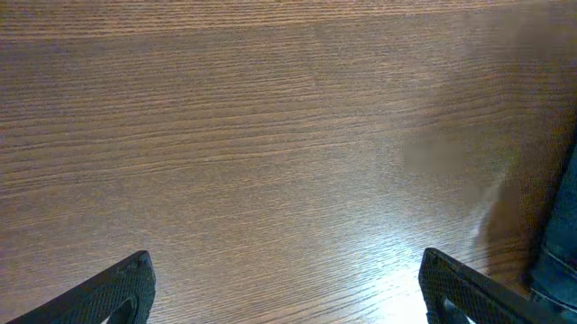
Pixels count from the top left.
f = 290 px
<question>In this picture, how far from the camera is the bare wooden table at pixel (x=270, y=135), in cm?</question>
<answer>Approximately 24.2 centimeters.</answer>
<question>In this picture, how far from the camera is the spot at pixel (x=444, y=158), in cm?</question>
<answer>Approximately 27.9 centimeters.</answer>
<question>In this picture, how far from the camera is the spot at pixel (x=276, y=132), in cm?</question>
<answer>Approximately 24.3 centimeters.</answer>
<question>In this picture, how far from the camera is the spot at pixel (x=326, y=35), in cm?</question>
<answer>Approximately 24.3 centimeters.</answer>
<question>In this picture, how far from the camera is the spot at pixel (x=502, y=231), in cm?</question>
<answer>Approximately 30.3 centimeters.</answer>
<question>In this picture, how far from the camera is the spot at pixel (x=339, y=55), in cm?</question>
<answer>Approximately 24.7 centimeters.</answer>
